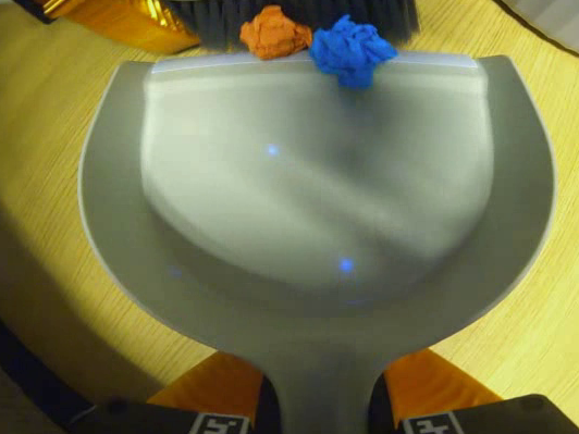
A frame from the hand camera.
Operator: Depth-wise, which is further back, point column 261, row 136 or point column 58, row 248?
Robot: Point column 58, row 248
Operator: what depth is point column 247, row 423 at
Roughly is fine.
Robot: 74mm
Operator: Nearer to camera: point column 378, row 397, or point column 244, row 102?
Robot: Point column 378, row 397
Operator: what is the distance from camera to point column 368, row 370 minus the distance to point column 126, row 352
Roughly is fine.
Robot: -79mm
